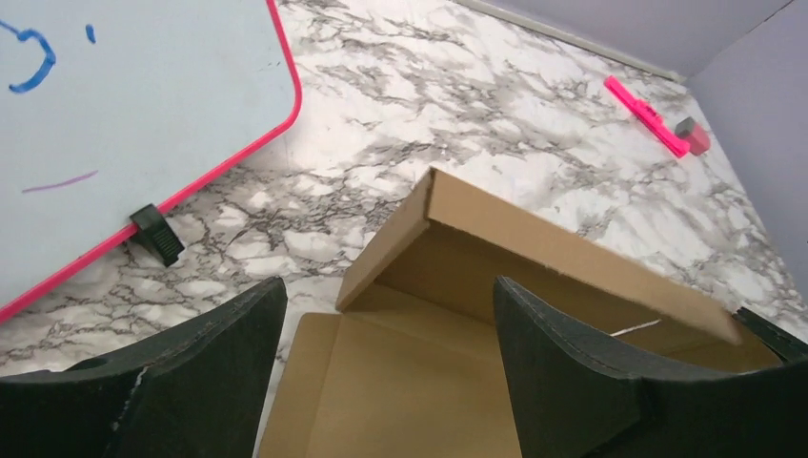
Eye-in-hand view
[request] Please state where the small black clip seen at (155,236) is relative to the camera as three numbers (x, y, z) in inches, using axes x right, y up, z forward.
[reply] (-5.3, 0.0, 8.6)
